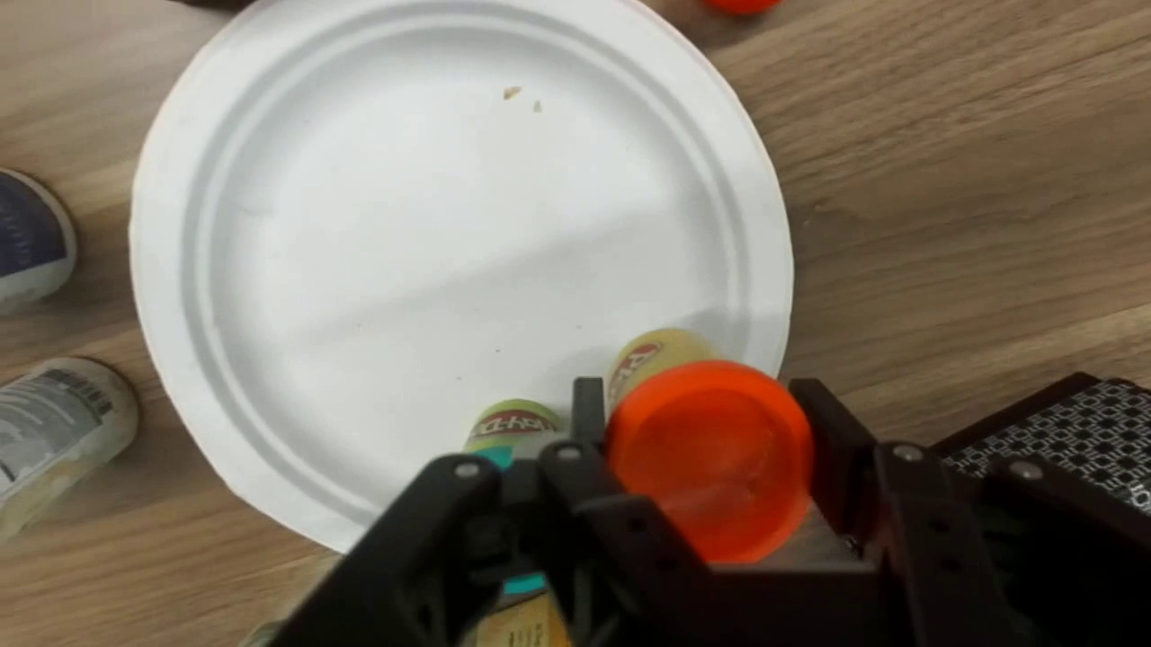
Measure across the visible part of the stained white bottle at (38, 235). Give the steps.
Real size ≈ 3.9 cm
Edge pixels: (38, 182), (38, 299)
Apparent size = 299 - 182 = 117 px
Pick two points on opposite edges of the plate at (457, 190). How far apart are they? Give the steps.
Real size ≈ 20.7 cm
Edge pixels: (146, 341), (735, 96)
Apparent size = √((735 - 146)² + (341 - 96)²) = 638 px
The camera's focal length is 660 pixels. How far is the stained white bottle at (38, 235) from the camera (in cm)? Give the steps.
Distance = focal length × real size / apparent size = 660 × 3.9 / 117 = 22.0 cm
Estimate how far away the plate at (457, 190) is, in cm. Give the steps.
Distance = focal length × real size / apparent size = 660 × 20.7 / 638 = 21.4 cm
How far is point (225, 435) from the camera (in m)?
0.233
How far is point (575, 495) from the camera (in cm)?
11.0
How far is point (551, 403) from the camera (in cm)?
25.3
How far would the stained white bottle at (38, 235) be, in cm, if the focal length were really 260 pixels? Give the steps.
Distance = focal length × real size / apparent size = 260 × 3.9 / 117 = 8.7 cm
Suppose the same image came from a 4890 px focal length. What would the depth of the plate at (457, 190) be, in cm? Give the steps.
Distance = focal length × real size / apparent size = 4890 × 20.7 / 638 = 158.7 cm
